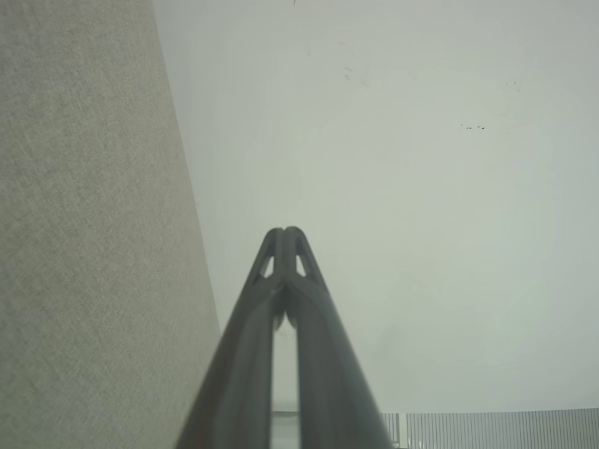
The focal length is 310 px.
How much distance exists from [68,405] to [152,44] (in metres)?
0.316

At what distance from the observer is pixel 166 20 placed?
1.533ft

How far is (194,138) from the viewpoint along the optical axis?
58.3cm

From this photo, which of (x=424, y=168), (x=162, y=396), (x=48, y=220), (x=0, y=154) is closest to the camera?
(x=0, y=154)

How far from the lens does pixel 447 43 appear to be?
1.635 ft

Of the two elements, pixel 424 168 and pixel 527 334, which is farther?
pixel 527 334

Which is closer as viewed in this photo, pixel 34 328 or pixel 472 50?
pixel 34 328

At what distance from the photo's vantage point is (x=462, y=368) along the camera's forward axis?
92.4cm

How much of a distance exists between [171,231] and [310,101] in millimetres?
352

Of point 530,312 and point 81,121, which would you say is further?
point 530,312

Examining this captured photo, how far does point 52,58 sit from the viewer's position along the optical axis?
166mm

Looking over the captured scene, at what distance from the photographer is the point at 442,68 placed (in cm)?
52.1

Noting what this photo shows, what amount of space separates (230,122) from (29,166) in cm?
44.4

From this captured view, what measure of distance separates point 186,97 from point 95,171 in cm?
38.9

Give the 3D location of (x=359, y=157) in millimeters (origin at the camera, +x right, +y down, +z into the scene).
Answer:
(119, -136, 617)

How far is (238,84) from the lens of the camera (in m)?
0.529

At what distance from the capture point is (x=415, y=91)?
544 millimetres

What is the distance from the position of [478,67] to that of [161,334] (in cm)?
63.1

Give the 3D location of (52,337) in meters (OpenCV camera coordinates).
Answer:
(-0.144, 0.066, 0.173)

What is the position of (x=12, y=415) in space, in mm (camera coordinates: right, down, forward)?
(-149, 100, 150)

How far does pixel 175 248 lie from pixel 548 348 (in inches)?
43.65

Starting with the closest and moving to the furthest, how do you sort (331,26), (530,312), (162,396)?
(162,396), (331,26), (530,312)

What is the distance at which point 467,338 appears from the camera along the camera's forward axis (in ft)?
2.888
